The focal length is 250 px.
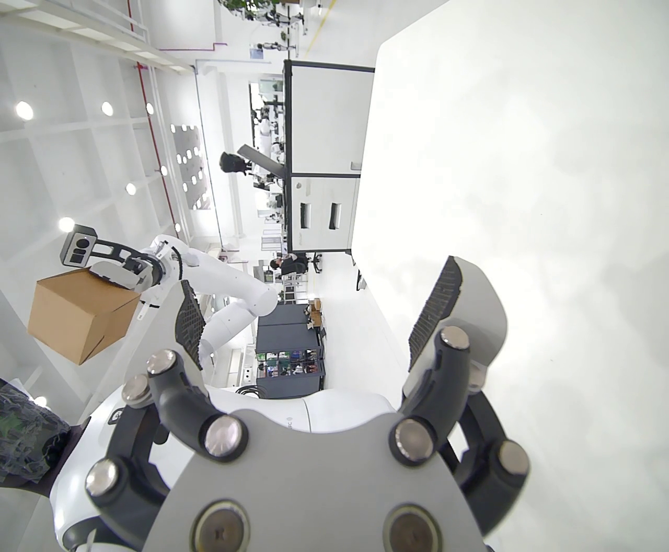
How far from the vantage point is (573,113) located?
0.640ft

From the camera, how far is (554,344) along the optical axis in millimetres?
222

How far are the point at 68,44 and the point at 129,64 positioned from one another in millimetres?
2091

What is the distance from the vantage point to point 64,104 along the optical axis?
4.194m

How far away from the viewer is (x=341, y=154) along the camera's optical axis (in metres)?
0.971

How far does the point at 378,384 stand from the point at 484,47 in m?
2.781

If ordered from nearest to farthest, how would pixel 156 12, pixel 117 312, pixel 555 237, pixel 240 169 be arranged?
pixel 555 237
pixel 117 312
pixel 240 169
pixel 156 12

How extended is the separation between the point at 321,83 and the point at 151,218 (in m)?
7.571

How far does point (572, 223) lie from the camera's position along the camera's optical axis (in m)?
0.204

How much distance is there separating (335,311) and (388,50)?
4.182 metres

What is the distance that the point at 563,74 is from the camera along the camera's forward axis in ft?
0.650

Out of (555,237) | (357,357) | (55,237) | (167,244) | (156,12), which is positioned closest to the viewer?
(555,237)

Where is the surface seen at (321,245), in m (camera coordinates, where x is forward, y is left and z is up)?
(1.159, 0.009, 0.107)

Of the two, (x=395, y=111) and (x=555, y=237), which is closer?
(x=555, y=237)

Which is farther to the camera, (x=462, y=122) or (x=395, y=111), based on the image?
(x=395, y=111)

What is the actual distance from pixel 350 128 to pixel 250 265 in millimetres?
7147

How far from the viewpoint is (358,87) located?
874 millimetres

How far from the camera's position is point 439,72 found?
373mm

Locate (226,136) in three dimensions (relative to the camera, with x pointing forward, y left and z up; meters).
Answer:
(7.082, 2.746, 3.792)

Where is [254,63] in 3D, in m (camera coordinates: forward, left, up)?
(6.228, 1.734, 5.287)

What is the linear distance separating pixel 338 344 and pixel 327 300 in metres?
1.122

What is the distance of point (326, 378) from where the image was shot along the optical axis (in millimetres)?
5595

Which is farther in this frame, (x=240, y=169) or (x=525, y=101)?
(x=240, y=169)
